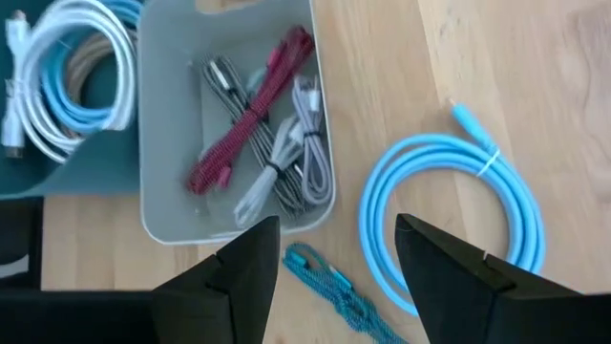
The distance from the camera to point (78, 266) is 32 cm.
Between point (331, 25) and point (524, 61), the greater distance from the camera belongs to point (331, 25).
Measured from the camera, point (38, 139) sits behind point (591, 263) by 7 cm.
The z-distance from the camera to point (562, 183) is 24 cm.
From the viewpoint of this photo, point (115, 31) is 27 cm away.
